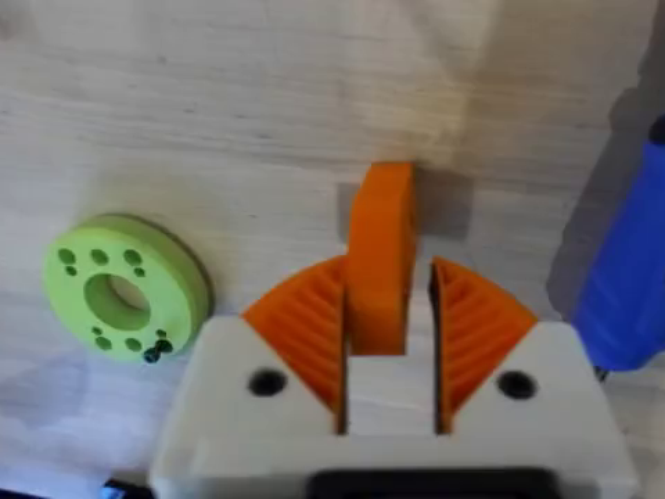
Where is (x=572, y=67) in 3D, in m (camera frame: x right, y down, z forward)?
(0.096, -0.073, 0.194)

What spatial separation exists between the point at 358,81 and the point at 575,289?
14.5 cm

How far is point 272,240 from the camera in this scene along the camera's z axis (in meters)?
0.267

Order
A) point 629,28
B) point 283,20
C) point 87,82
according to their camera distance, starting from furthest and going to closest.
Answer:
point 87,82 > point 283,20 > point 629,28

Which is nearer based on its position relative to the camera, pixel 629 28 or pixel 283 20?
pixel 629 28

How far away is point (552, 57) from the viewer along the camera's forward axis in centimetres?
19.5

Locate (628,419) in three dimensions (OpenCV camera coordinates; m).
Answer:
(0.166, 0.095, 0.272)

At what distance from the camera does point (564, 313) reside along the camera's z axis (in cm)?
24.9

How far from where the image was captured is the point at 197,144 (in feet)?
0.822

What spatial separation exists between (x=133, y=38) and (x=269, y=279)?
13.2cm

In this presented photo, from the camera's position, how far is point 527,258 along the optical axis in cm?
23.9

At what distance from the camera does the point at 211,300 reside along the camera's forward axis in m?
0.296

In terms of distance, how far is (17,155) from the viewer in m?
0.277

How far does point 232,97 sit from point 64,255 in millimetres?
129

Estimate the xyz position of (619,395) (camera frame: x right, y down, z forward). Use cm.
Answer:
(15.7, 8.0, 26.5)

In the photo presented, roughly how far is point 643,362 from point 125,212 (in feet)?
0.859

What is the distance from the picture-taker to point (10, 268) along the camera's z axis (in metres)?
0.319

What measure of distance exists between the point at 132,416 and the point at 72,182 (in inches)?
6.82

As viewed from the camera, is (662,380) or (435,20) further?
(662,380)

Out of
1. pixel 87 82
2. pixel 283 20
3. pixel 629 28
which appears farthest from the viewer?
pixel 87 82

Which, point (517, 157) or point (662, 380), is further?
point (662, 380)

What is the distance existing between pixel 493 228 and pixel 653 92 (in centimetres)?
8.6

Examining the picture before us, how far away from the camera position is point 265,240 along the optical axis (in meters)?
0.268
